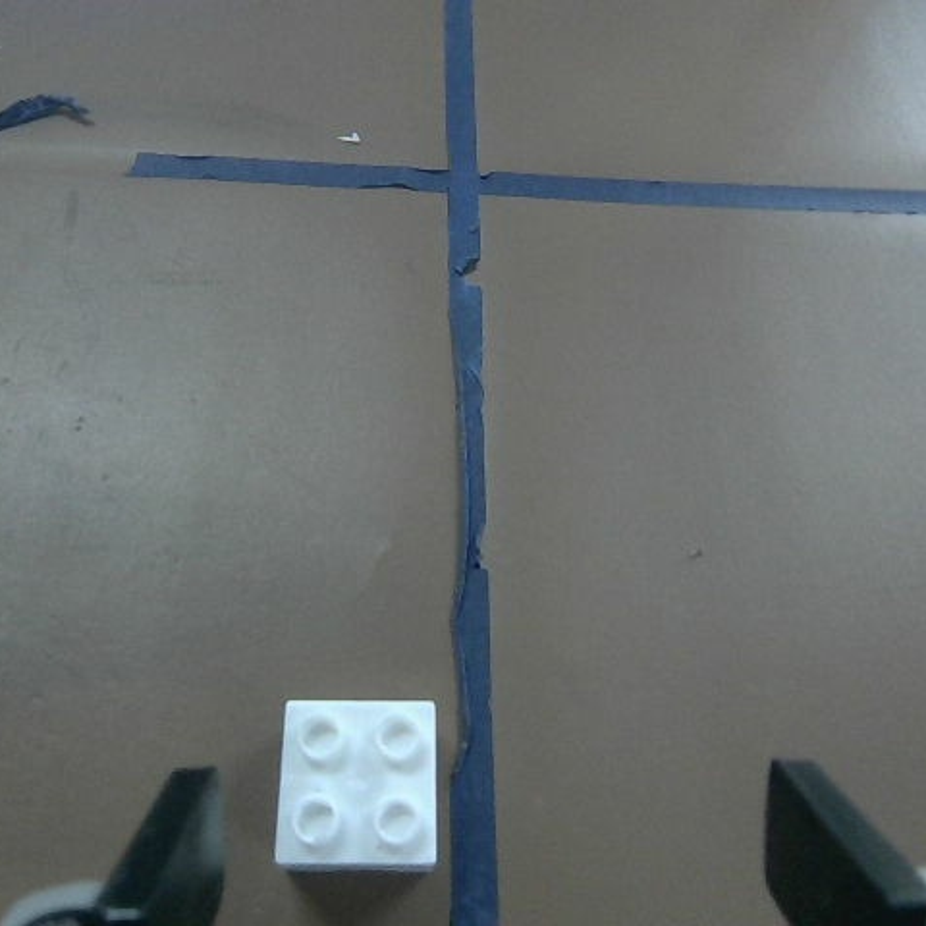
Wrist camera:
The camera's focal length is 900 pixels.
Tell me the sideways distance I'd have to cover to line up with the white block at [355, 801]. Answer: Left: 2.5 centimeters
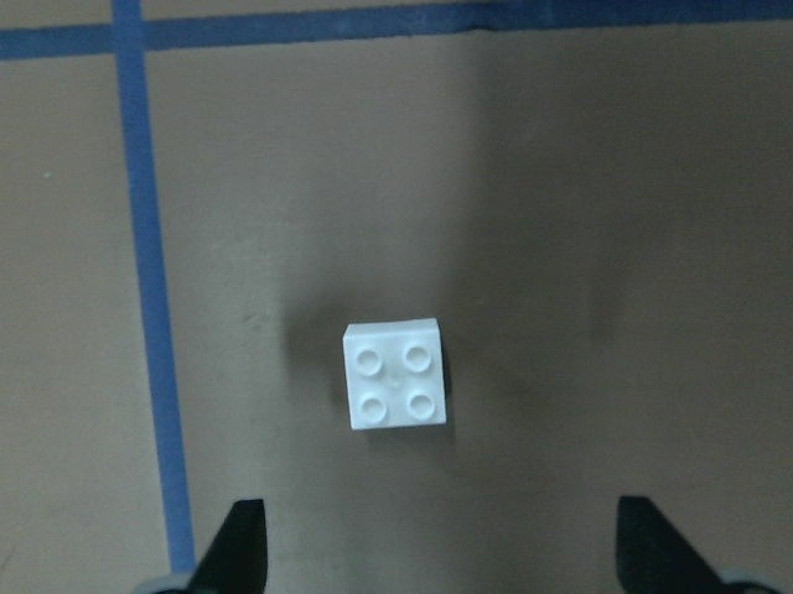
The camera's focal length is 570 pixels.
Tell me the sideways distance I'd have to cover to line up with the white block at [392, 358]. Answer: Left: 1.5 centimeters
